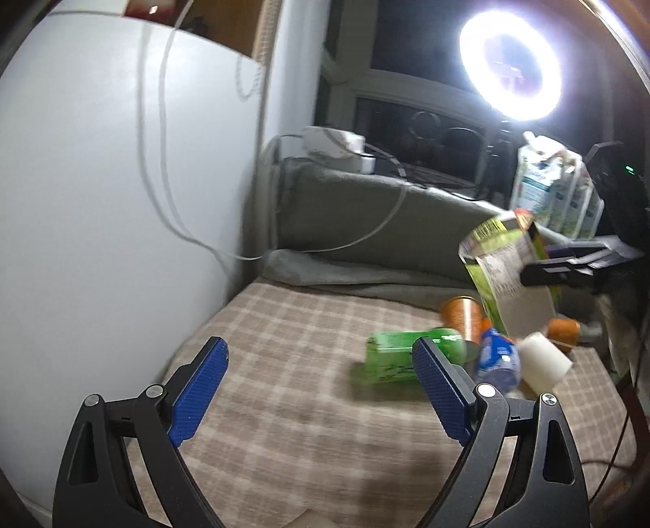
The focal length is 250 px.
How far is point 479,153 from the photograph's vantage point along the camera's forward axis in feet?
3.049

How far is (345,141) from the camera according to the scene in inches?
14.63

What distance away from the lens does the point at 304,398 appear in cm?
23.9

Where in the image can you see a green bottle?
(406,358)

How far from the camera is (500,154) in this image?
37.1cm

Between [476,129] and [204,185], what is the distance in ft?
3.854

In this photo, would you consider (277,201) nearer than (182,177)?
No

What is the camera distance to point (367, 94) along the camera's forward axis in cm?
90.3

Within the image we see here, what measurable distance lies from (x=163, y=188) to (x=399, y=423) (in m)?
0.366

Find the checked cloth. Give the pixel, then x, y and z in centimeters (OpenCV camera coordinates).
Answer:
[284, 406], at (-3.7, 14.0, 22.8)

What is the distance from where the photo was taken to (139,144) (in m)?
0.177

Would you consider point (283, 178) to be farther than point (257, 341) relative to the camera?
Yes

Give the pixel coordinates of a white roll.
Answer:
(544,358)

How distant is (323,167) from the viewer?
41.0 cm

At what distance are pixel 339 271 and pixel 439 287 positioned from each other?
18.3 cm

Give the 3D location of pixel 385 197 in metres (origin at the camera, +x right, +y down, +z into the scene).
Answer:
(0.108, -0.121, 0.393)

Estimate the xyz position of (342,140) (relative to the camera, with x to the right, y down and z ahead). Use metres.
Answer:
(0.037, -0.214, 0.373)

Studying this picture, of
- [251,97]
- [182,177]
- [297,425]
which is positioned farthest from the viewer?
[251,97]

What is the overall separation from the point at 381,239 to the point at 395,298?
106 mm

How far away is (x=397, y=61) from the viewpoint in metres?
0.787

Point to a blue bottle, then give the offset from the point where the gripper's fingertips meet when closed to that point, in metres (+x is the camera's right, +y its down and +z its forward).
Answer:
(497, 361), offset (0.216, 0.076, 0.103)
